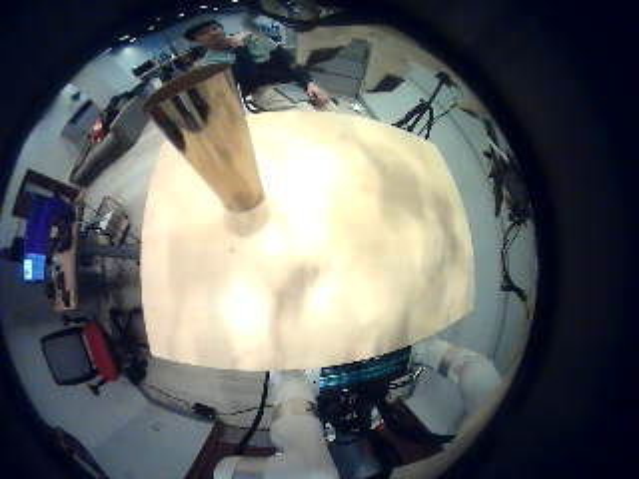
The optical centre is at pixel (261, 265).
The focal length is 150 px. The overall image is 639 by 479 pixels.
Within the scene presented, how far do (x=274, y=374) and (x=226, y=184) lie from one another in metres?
0.45

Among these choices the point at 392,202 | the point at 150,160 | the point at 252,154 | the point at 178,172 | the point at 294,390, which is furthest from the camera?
the point at 150,160

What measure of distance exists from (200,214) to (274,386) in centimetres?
47.6

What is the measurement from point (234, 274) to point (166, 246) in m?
0.21

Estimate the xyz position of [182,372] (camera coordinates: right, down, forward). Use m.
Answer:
(-0.758, 1.002, 1.099)

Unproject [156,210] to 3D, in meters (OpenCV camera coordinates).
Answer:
(-0.318, -0.165, 0.370)

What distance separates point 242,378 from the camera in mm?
1049

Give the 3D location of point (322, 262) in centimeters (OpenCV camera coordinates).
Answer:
(12.9, -0.7, 31.4)

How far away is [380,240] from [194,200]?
1.582 ft

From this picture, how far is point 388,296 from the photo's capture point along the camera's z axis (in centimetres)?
29.0

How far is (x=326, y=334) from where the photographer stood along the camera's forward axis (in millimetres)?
303

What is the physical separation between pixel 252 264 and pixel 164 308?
27.0 cm

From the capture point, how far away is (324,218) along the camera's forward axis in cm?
31.9

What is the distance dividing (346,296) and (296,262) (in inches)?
5.39

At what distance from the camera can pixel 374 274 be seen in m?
0.30

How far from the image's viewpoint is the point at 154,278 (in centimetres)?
35.6

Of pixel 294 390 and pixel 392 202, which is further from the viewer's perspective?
pixel 392 202

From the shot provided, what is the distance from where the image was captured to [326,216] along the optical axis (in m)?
0.32

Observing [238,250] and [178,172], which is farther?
[178,172]

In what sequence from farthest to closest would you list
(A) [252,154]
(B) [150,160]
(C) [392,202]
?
(B) [150,160] > (C) [392,202] > (A) [252,154]

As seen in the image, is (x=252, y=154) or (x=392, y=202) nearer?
(x=252, y=154)

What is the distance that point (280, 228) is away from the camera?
0.33 meters

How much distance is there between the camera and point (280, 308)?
0.32 metres
